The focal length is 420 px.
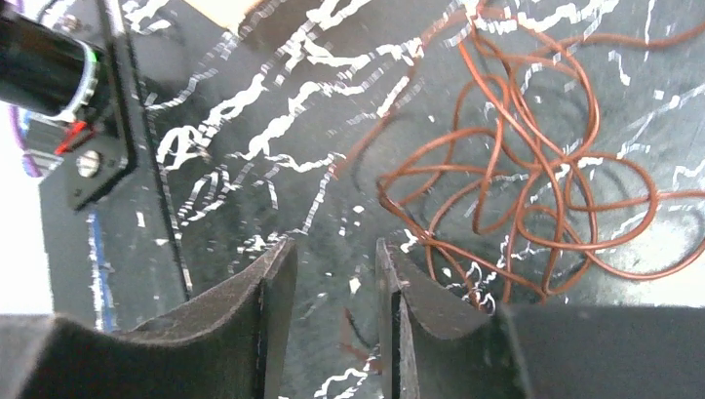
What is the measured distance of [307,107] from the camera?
0.22 metres

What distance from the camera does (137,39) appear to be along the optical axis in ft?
1.05

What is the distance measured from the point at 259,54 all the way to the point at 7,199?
29.2 centimetres

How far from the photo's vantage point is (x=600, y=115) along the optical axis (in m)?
0.16

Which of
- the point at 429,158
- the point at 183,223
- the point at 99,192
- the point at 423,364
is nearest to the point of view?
the point at 423,364

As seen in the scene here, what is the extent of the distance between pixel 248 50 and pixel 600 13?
0.19m

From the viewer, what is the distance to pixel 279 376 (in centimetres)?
12.9

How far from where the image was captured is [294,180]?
0.22 metres

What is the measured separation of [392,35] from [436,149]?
66 millimetres

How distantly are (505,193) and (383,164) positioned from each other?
0.06 m

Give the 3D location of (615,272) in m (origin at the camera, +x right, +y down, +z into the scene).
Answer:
(0.090, 0.025, 0.143)

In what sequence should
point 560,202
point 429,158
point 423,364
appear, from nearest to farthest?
point 423,364
point 560,202
point 429,158

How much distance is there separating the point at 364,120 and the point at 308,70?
4.9cm

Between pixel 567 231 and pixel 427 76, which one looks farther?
pixel 427 76

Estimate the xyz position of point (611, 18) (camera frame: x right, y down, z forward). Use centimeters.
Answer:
(10.0, -7.0, 16.0)

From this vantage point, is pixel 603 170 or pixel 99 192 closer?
pixel 603 170

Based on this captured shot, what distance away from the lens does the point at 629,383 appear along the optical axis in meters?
0.03

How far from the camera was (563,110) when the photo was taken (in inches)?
6.39

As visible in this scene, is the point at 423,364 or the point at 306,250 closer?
the point at 423,364

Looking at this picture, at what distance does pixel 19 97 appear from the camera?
11.28 inches

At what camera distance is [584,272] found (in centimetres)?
14.8

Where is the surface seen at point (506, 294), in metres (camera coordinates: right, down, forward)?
(0.058, 0.036, 0.159)

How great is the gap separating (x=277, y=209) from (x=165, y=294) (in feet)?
0.31
